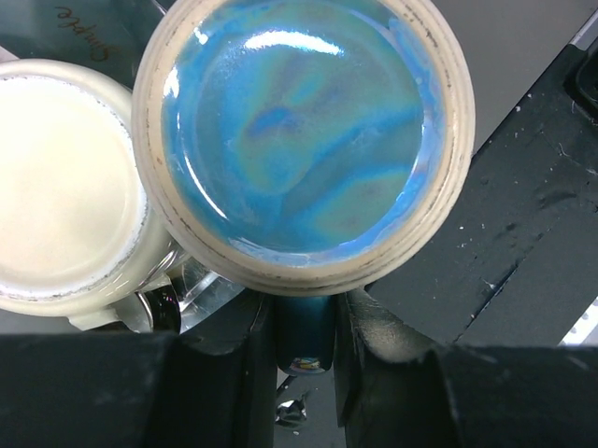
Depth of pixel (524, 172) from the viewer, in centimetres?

About 21.3 centimetres

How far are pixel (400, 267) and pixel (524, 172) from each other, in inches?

About 3.7 inches

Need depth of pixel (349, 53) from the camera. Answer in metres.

About 0.083 metres

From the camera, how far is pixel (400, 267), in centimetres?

About 21.2 centimetres

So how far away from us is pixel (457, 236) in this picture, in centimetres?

About 21.3 centimetres

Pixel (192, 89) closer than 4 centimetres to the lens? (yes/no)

No

